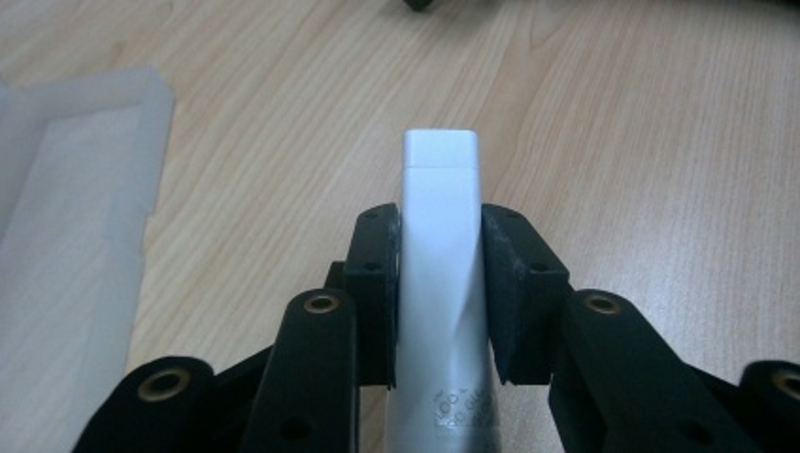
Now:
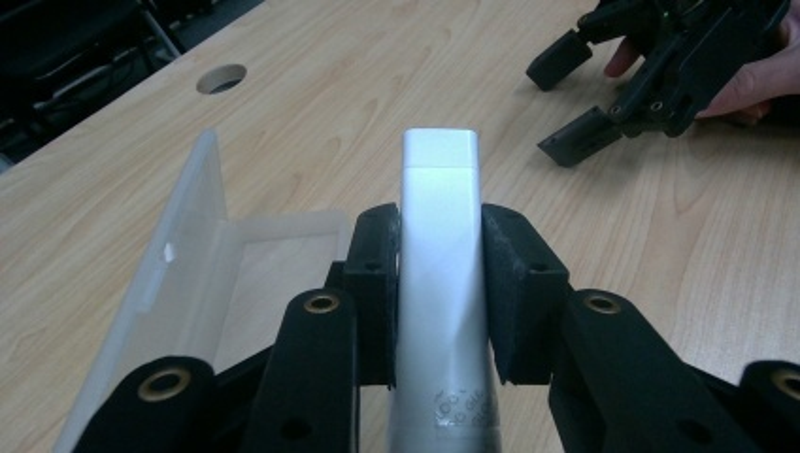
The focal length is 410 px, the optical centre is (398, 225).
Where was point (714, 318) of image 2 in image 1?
[554, 144]
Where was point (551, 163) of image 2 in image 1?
[406, 9]
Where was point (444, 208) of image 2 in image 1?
moved
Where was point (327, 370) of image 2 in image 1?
on the gripper
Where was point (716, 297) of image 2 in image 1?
[558, 124]
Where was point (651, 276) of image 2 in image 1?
[496, 110]
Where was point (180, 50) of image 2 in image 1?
out of view
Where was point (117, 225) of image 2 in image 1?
out of view
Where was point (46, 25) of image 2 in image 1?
out of view
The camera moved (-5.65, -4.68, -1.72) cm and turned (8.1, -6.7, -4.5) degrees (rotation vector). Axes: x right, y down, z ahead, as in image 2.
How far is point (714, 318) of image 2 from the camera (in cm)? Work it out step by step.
Same point in image 1: (554, 144)
Lens distortion: small
Corrected for the turn = (554, 144) rotated by (-8.1, 6.7, 4.5) degrees = (613, 215)
Parallax in y = 215 − 318 = -103 px
Pixels from centre = 215 − 225 = -10 px
Depth = (focal length × move down − pixels from centre × move ahead) ÷ parallax = (410 × (-4.68) − (-10) × (-1.72)) ÷ (-103) = (-1918.8 − 17.2) ÷ (-103) = -1936 ÷ (-103) = 18.8 cm
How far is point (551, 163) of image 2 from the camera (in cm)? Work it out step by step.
Same point in image 1: (406, 9)
Lens distortion: small
Corrected for the turn = (406, 9) rotated by (-8.1, 6.7, 4.5) degrees = (466, 79)
Parallax in x = 466 − 551 = -85 px
Pixels from centre = 466 − 398 = 68 px
Depth = (focal length × move right − pixels from centre × move ahead) ÷ parallax = (410 × (-5.65) − 68 × (-1.72)) ÷ (-85) = (-2316.5 − (-116.96)) ÷ (-85) = -2199.54 ÷ (-85) = 25.9 cm
